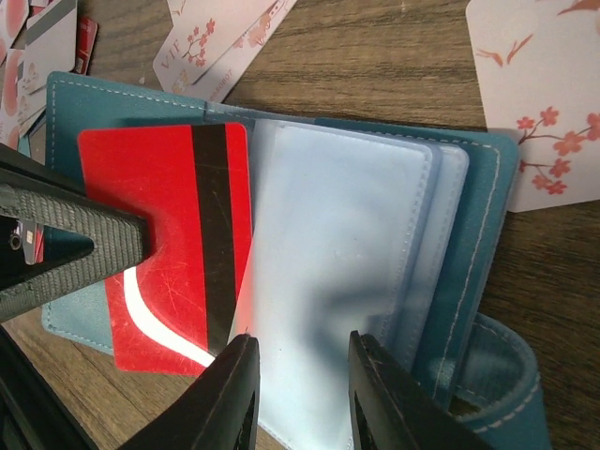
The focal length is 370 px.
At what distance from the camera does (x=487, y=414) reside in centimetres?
7.3

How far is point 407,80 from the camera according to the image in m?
0.10

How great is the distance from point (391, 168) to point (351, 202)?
0.045 feet

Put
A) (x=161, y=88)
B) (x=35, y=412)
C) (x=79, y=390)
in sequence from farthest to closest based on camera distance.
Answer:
(x=35, y=412) > (x=79, y=390) > (x=161, y=88)

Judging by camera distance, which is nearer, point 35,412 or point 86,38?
point 86,38

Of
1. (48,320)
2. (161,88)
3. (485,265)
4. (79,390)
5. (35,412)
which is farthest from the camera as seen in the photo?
(35,412)

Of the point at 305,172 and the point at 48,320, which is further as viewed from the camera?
the point at 48,320

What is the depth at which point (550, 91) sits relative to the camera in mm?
80

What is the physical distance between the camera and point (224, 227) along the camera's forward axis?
11.9cm

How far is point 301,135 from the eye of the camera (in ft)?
0.35

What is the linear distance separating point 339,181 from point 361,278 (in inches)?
1.05

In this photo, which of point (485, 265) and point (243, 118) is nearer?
point (485, 265)

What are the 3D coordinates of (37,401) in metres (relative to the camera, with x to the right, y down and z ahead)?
(-0.187, 0.127, 0.260)

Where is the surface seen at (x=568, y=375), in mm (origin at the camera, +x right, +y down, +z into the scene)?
(58, 32, 77)

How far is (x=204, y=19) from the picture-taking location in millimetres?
152

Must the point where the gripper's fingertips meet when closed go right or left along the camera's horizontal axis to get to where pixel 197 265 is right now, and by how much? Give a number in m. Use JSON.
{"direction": "left", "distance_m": 0.035}

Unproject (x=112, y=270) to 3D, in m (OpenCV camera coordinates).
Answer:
(-0.061, 0.015, 0.119)

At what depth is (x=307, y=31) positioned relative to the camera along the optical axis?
0.398 ft

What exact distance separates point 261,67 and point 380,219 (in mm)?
79

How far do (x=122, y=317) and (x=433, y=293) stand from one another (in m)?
0.10

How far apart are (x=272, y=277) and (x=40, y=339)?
0.762 ft

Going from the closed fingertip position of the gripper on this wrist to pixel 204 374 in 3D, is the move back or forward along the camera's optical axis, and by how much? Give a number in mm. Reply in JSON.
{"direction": "back", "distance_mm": 24}

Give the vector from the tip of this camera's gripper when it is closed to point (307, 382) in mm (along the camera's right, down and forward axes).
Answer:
(1, 12, 12)

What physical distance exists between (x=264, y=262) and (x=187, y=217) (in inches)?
1.16

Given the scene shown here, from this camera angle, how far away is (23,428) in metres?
0.27

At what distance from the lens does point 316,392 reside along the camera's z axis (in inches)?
4.14

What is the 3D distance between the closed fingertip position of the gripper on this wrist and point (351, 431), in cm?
2.6
